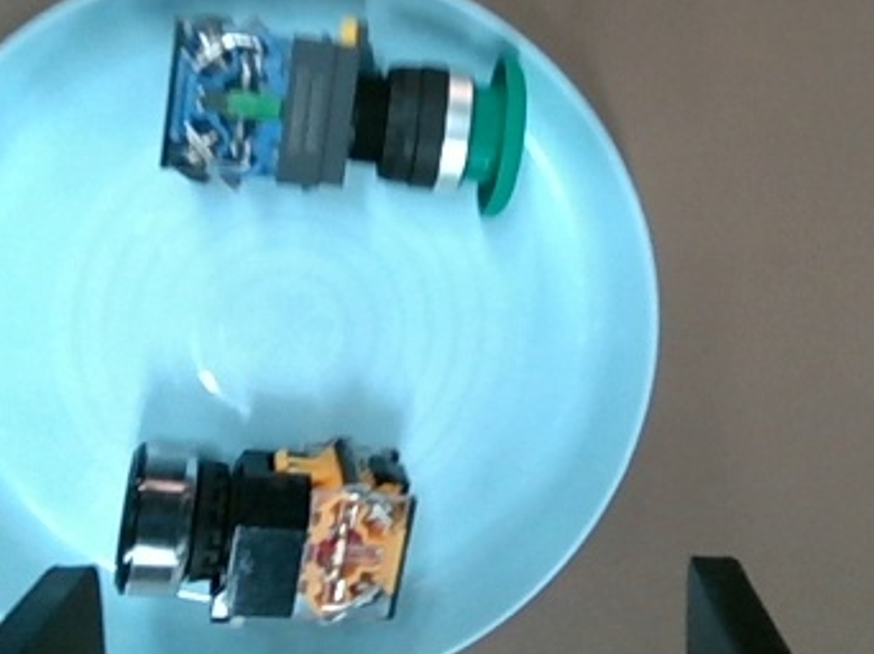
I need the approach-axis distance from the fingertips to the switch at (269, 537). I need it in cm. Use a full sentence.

Only counting the approach direction, the switch at (269, 537) is forward of the fingertip plane by 6 cm.

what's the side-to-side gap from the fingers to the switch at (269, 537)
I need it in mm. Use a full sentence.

Measured left/right from the fingertips, the switch at (269, 537) sits 34 mm left.

